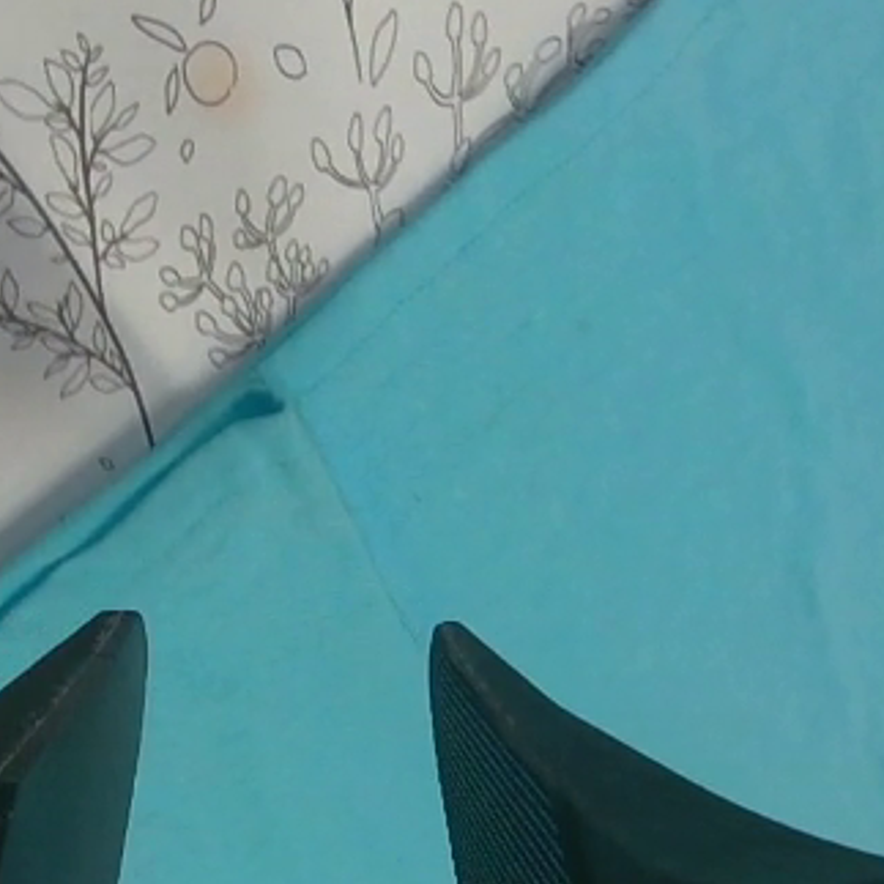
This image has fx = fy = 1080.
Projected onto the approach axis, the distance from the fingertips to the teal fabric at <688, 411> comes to 0.095 m.
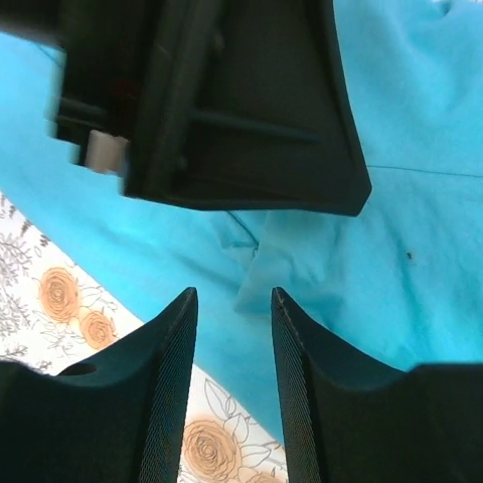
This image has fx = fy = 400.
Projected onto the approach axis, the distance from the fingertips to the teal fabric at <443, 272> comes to 0.020 m.
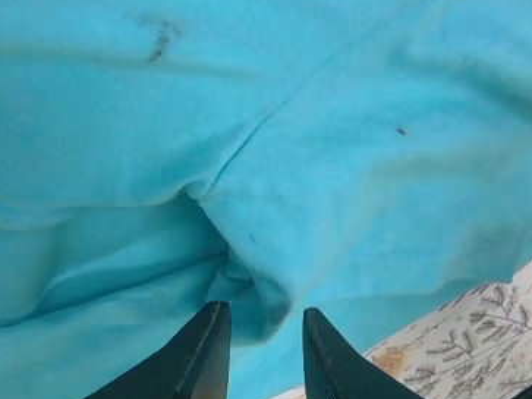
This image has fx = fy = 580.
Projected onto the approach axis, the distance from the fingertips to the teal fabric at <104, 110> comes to 0.026 m.
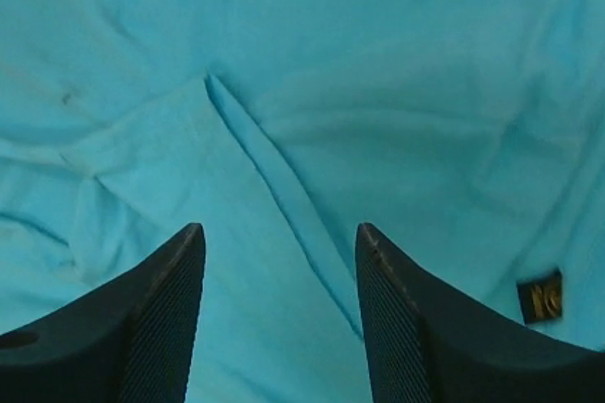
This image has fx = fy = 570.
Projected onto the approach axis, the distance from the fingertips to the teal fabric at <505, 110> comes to 0.058 m.
